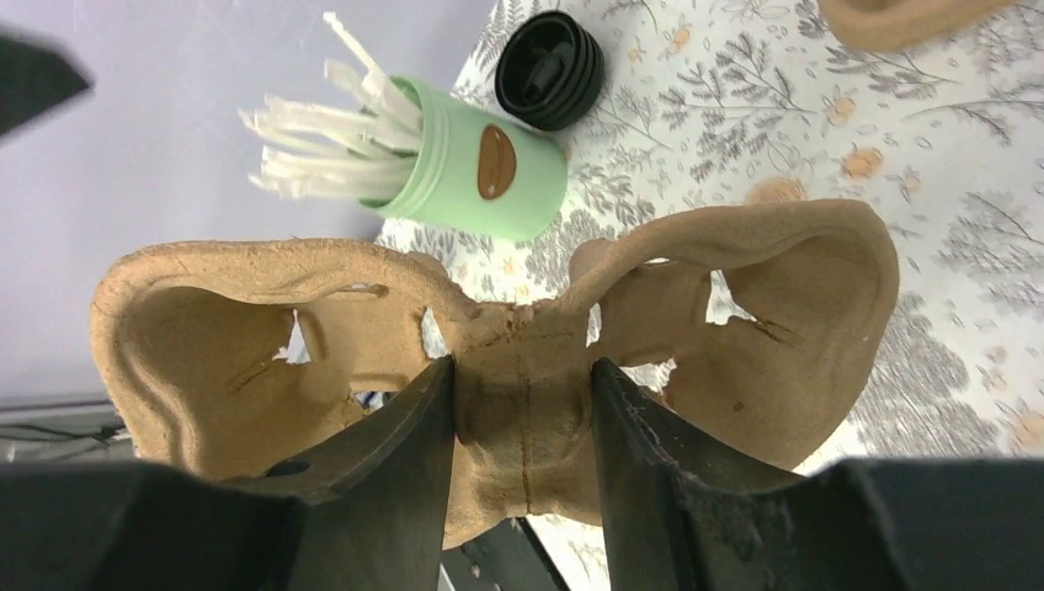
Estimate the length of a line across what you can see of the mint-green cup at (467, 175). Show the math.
Actual span ~ 9.5 cm
Edge pixels: (453, 228), (486, 112)
Apparent span = sqrt((486 - 453)**2 + (228 - 112)**2) = 121 px
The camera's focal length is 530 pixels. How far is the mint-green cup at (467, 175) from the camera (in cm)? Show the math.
Distance = focal length * actual span / apparent span = 530 * 9.5 / 121 = 41.6 cm
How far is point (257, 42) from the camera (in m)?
0.501
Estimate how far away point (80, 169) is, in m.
0.491
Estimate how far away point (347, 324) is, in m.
0.156
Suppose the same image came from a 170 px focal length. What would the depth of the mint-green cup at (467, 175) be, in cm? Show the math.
Distance = focal length * actual span / apparent span = 170 * 9.5 / 121 = 13.3 cm
